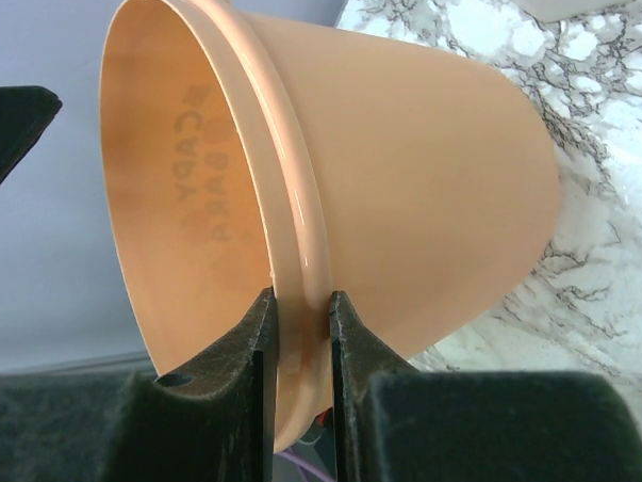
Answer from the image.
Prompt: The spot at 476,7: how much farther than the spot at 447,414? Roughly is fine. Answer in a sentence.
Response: Measured from the camera, the spot at 476,7 sits behind the spot at 447,414 by 35 cm.

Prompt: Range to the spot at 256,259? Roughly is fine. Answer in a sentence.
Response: Relative to the camera, the spot at 256,259 sits at a depth of 30 cm.

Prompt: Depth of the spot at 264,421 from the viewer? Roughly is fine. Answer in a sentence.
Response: The spot at 264,421 lies at roughly 9 cm from the camera.

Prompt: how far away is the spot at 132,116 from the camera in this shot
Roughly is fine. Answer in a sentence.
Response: The depth of the spot at 132,116 is 26 cm.

